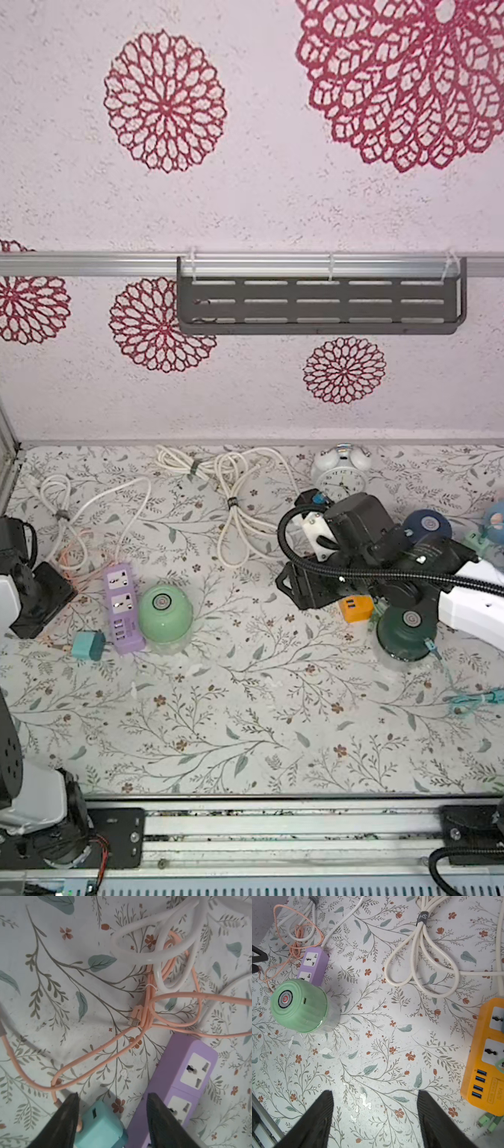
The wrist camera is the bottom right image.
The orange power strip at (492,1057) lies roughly 21 cm from the fingertips.
